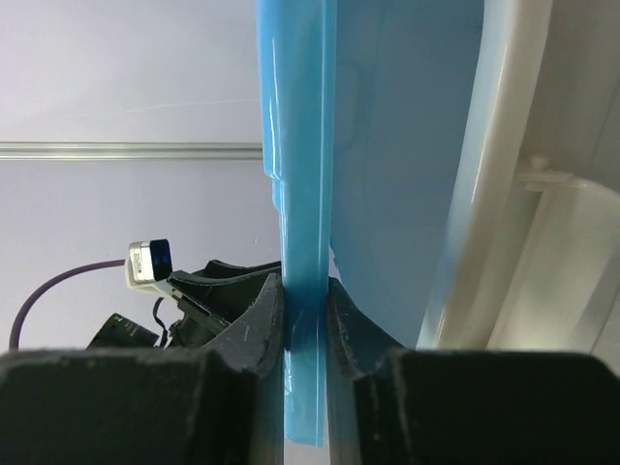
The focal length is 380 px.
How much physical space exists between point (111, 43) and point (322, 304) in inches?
20.42

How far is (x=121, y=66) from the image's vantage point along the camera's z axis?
0.53 metres

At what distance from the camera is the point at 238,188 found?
82.7 cm

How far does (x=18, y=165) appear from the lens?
2.569 ft

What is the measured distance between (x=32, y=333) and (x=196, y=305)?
634mm

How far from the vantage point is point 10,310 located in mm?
767

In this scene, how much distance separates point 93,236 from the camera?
791 mm

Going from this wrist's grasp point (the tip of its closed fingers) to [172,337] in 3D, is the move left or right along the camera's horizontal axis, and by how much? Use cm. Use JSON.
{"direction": "left", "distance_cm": 14.1}

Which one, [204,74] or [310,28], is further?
[204,74]

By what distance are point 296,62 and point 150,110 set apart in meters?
0.66

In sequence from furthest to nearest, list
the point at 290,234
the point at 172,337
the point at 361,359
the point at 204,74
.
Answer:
the point at 204,74 → the point at 172,337 → the point at 290,234 → the point at 361,359

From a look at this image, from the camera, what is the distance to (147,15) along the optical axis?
0.43 metres

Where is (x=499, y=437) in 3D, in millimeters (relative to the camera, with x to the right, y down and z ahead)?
(15, 16, 30)

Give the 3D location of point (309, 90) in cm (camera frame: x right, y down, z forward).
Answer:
(-0.1, -3.7, 9.5)

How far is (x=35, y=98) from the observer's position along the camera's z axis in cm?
61.0

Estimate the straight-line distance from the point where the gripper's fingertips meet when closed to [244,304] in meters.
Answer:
0.21

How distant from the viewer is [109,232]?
795mm

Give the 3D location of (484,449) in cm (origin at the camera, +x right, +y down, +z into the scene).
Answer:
(1.4, 1.7, 3.0)

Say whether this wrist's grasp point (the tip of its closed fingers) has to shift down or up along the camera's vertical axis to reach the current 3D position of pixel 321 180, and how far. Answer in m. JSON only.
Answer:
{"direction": "up", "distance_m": 0.035}

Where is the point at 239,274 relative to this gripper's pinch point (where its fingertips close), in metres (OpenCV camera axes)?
(-0.081, 0.023, 0.278)

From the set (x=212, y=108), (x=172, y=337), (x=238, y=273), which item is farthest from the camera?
(x=212, y=108)

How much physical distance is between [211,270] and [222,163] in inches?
17.80

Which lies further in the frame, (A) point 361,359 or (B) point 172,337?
(B) point 172,337

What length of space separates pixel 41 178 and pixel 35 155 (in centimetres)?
5.1

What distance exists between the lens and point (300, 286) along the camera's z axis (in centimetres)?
12.1

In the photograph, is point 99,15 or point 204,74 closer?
point 99,15
